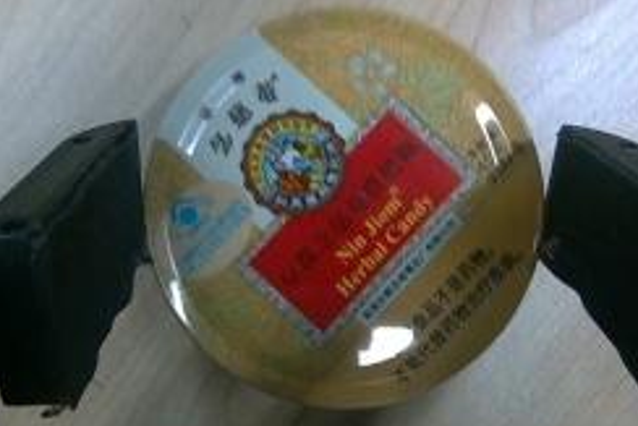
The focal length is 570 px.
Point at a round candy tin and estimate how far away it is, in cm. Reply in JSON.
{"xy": [343, 184], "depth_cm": 9.7}
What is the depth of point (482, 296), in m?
0.097
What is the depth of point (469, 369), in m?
0.121
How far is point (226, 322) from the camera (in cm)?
8.5
